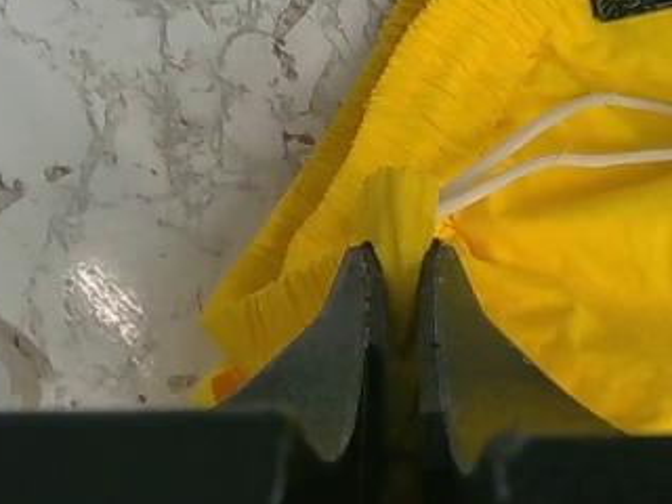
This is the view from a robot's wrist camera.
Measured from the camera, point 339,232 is 265 mm away.
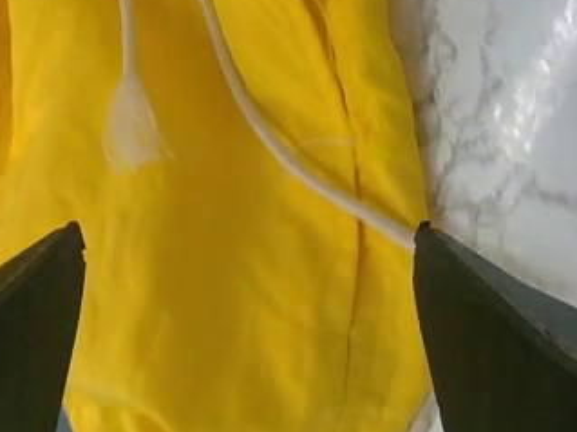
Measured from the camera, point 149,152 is 229 mm away.
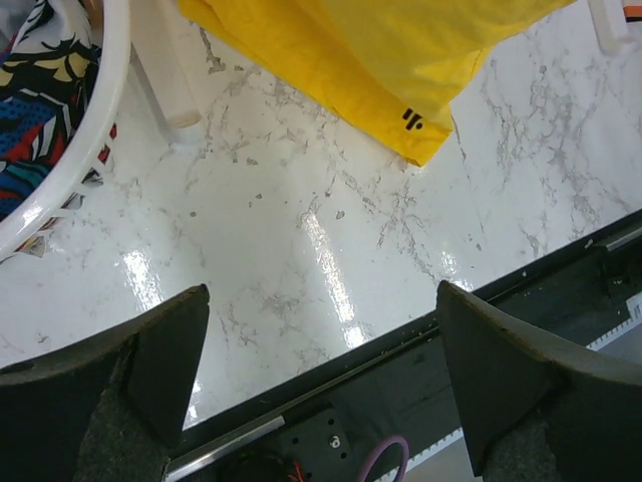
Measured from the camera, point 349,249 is 416 mm away.
